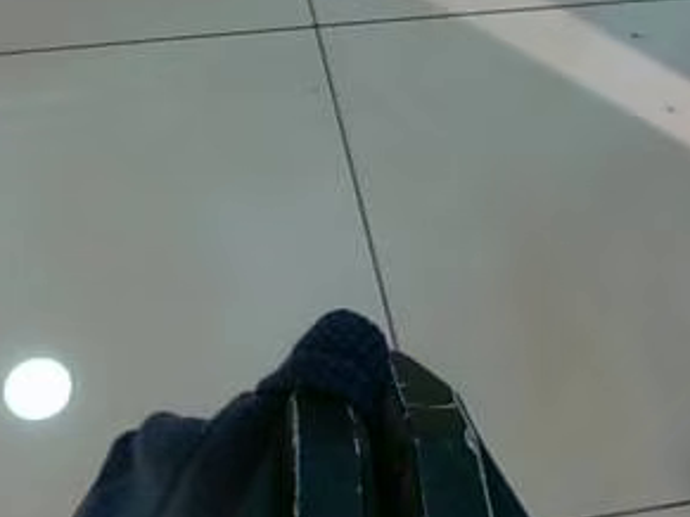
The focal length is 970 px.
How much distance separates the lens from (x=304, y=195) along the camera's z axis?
3.124 ft

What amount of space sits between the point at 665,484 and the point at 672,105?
1.363 ft

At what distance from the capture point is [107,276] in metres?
0.89

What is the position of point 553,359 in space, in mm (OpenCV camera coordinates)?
(190, 92, 900)

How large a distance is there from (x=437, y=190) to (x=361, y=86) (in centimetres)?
14.6

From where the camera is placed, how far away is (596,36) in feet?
3.57

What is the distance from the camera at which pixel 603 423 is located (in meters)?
0.88

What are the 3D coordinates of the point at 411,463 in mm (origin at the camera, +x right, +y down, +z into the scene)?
(6, 17, 82)

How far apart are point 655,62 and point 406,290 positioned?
0.41 meters

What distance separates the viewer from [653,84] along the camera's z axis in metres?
1.06

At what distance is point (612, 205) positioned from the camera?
98.6 cm

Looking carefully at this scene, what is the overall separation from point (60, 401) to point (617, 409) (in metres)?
0.49

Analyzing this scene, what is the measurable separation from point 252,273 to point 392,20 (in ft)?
1.15

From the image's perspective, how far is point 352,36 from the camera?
1.06 meters

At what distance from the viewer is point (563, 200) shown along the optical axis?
3.218 feet

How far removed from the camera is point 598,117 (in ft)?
3.40

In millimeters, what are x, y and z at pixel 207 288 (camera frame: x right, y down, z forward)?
(-128, 27, 895)

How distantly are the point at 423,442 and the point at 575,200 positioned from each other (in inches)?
36.53
